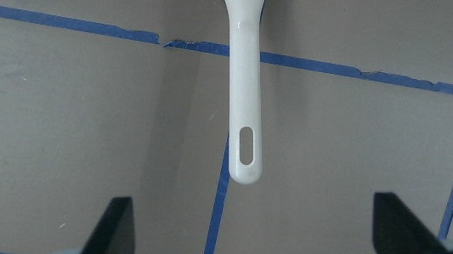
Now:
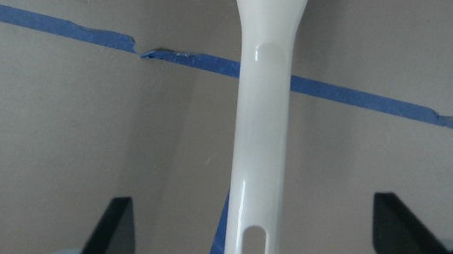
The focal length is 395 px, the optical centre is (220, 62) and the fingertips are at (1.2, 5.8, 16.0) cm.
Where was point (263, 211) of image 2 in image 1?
[250, 117]
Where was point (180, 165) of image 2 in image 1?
[193, 121]
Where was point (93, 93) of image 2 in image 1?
[132, 74]
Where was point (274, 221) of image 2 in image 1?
[256, 124]
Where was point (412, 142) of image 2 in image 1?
[346, 91]
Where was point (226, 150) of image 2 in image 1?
[223, 108]
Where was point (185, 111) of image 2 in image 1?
[194, 82]
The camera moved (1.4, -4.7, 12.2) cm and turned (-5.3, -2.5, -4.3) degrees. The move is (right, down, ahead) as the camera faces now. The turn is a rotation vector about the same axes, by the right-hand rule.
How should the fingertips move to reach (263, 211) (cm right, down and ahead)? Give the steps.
Match in image 1: (250, 117)
Lens distortion: small
With the camera's turn undone = (250, 117) rotated by (5.3, 2.5, 4.3) degrees = (264, 83)
Disparity in y = 83 - 211 = -128 px
Pixels from centre = 83 - 62 = 21 px
Depth = (focal length * move down - pixels from centre * move ahead) / disparity = (395 * (-4.7) - 21 * 12.2) / (-128) = (-1856.5 - 256.2) / (-128) = -2112.7 / (-128) = 16.5 cm
Right of the camera = (x - centre x) * depth / focal length = (263 - 220) * 16.5 / 395 = 1.8 cm
Down from the camera = (y - centre y) * depth / focal length = (211 - 62) * 16.5 / 395 = 6.2 cm
Offset = (right, down, depth) - fingertips = (1.8, 6.2, 16.5) - (1.2, 5.8, 16.0) = (0.6, 0.4, 0.5) cm
Between the fingers? maybe
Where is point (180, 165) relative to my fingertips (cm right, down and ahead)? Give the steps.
Match in image 1: (193, 121)
Lens distortion: small
With the camera's turn undone = (193, 121) rotated by (5.3, 2.5, 4.3) degrees = (208, 82)
Disparity in y = 82 - 165 = -83 px
Pixels from centre = 82 - 62 = 20 px
Depth = (focal length * move down - pixels from centre * move ahead) / disparity = (395 * (-4.7) - 20 * 12.2) / (-83) = (-1856.5 - 244) / (-83) = -2100.5 / (-83) = 25.3 cm
Right of the camera = (x - centre x) * depth / focal length = (180 - 220) * 25.3 / 395 = -2.6 cm
Down from the camera = (y - centre y) * depth / focal length = (165 - 62) * 25.3 / 395 = 6.6 cm
Offset = (right, down, depth) - fingertips = (-2.6, 6.6, 25.3) - (1.2, 5.8, 16.0) = (-3.8, 0.8, 9.3) cm
Between the fingers? no
